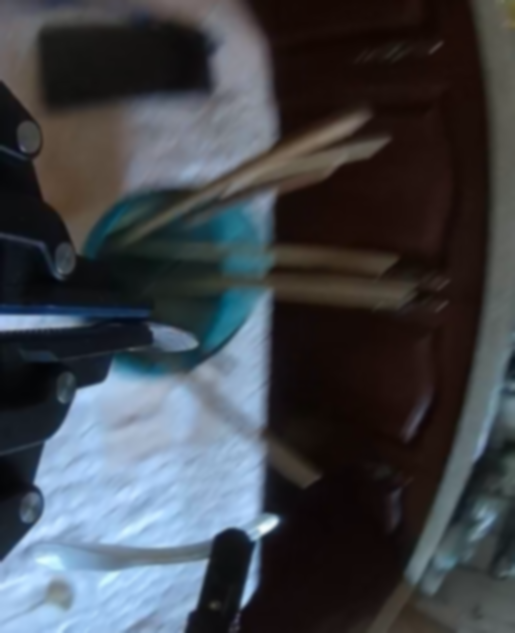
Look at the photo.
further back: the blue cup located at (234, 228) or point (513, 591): point (513, 591)
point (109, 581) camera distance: 37.1 cm
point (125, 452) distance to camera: 36.6 cm
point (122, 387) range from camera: 34.9 cm
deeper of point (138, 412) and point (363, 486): point (363, 486)
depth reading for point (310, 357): 85.1 cm
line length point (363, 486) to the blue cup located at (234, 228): 82.3 cm
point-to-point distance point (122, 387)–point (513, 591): 176.7 cm
